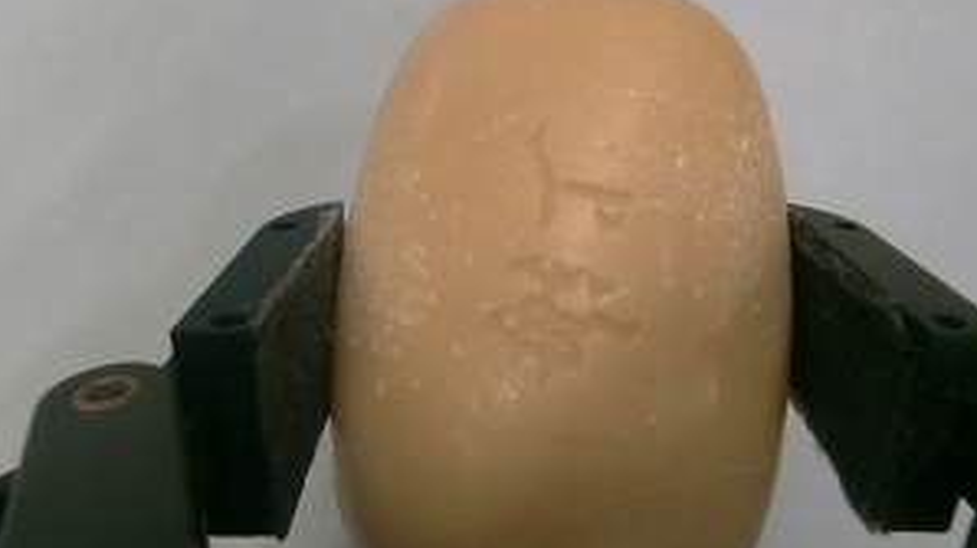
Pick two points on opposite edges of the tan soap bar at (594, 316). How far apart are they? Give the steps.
True size ≈ 5.5 cm
Edges: (339, 316), (788, 316)
Size in the image = 788 - 339 = 449 px
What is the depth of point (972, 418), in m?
0.072
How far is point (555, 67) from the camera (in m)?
0.085
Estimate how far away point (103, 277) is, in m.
0.144
